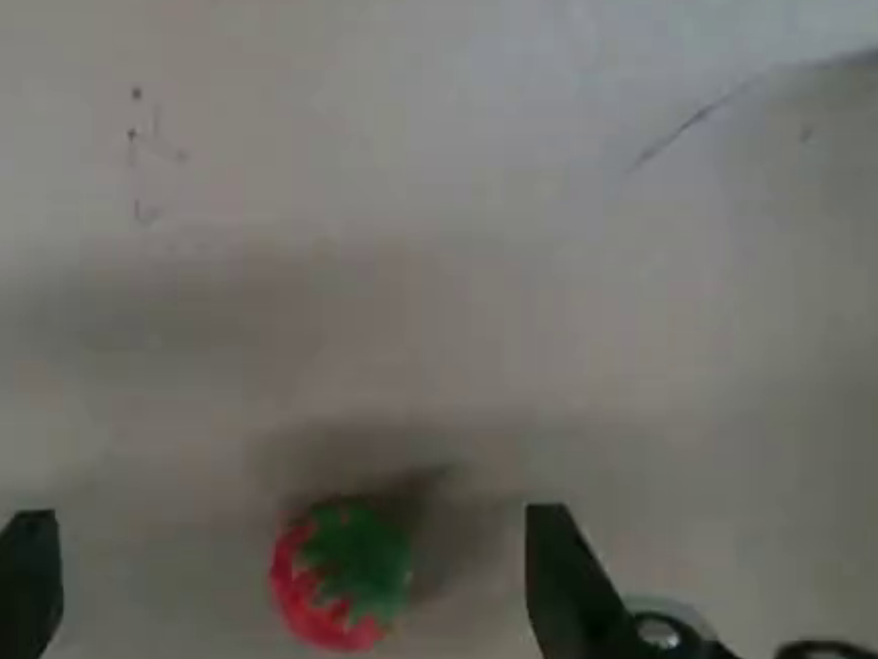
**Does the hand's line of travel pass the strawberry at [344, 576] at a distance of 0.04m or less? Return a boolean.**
true

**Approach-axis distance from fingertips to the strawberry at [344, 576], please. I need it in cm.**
1.4cm

